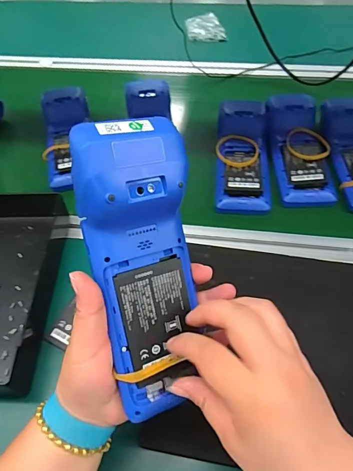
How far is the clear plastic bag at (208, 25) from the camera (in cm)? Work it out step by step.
Opposite edges: (185, 28), (224, 28)
True size ≈ 9.3 cm
Size in pixels = 224 − 185 = 39 px
Focal length ≈ 370 px
Depth = focal length × true size / size in pixels = 370 × 9.3 / 39 = 88.2 cm
